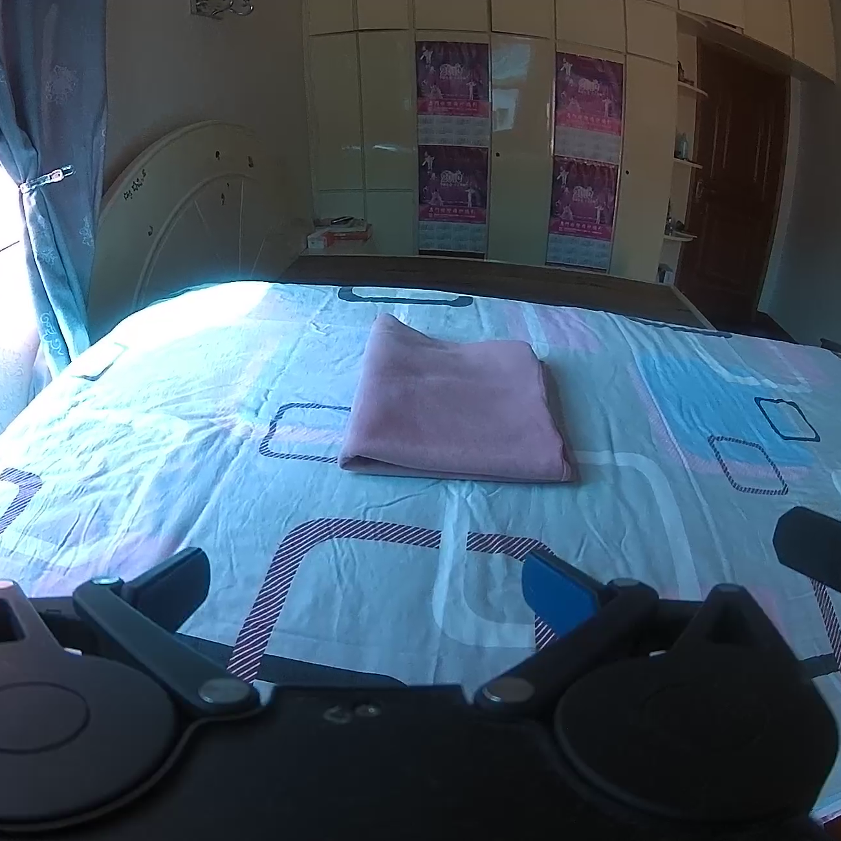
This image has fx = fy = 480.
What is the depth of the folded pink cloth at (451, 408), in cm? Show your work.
True span ≈ 23.3 cm
Endpoints: (356, 390), (561, 429)
Apparent span = √((561 - 356)² + (429 - 390)²) = 209 px
Distance = focal length × true span / apparent span = 480 × 23.3 / 209 = 53.5 cm
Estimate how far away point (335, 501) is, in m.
0.475
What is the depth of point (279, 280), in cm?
207.4
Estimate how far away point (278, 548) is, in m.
0.428
